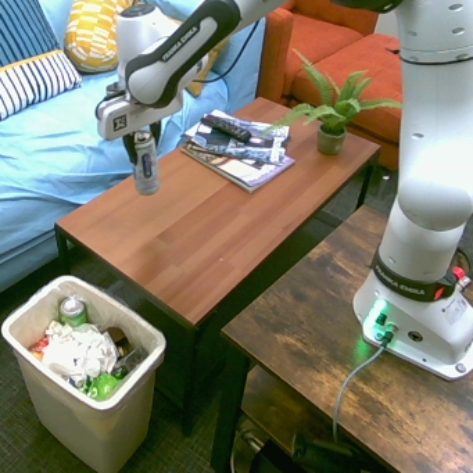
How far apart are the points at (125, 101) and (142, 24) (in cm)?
17.1
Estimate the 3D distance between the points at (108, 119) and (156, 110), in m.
0.11
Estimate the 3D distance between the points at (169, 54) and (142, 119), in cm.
26.9
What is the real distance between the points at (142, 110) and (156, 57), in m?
0.23
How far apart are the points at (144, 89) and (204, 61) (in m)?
0.14
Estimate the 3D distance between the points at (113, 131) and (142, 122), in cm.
7.1
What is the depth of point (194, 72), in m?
1.01
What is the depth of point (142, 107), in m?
1.15
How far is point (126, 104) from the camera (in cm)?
112.0
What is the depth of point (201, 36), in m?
0.88
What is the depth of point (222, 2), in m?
0.85
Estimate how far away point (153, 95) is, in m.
0.97
